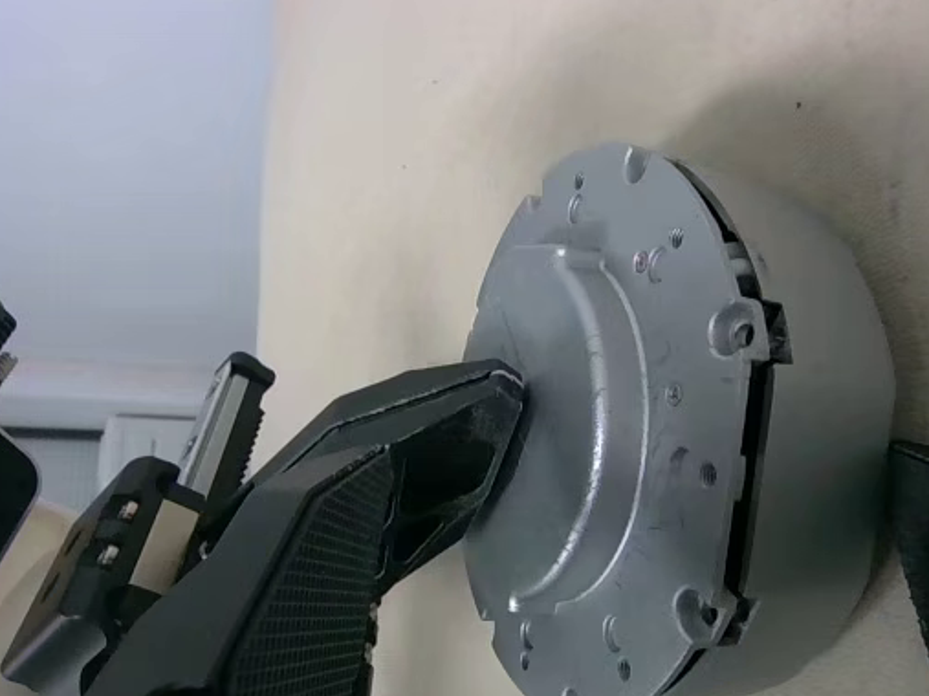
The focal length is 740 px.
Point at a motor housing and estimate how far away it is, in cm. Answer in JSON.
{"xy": [805, 405], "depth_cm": 8.3}
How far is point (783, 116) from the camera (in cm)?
12.1
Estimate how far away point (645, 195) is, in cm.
9.6
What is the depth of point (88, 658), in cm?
12.2
